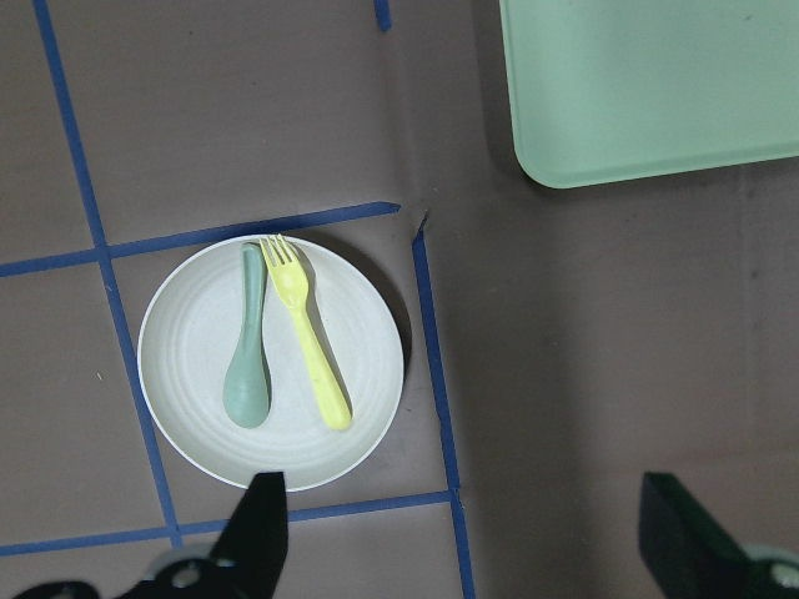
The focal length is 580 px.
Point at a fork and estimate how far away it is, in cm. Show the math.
Location: (287, 273)
Edge pixels: (274, 236), (344, 428)
Size in the image = √((344 - 274)² + (428 - 236)²) = 204 px
Actual size ≈ 15.8 cm
Distance from the camera = focal length × actual size / size in the image = 580 × 15.8 / 204 = 44.9 cm
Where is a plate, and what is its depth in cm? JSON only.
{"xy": [192, 318], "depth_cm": 45.1}
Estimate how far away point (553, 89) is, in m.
0.414
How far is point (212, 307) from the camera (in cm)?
45.2
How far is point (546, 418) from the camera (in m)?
0.465
